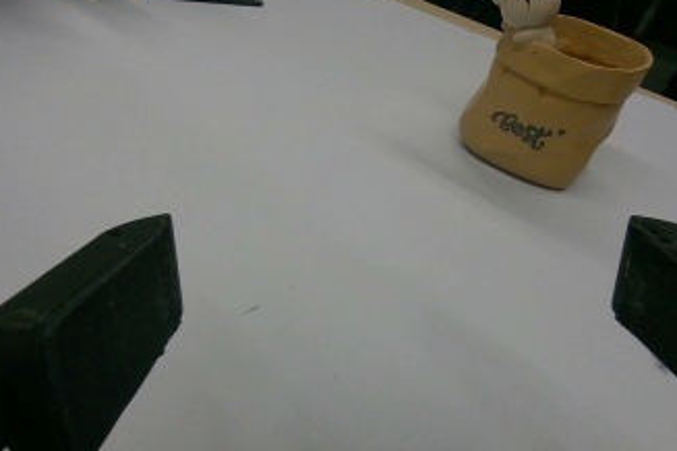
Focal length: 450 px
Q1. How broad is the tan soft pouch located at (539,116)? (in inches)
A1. 2.8 in

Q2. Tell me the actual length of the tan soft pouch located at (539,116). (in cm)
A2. 9.9 cm

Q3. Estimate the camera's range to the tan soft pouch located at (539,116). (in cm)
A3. 23.7 cm

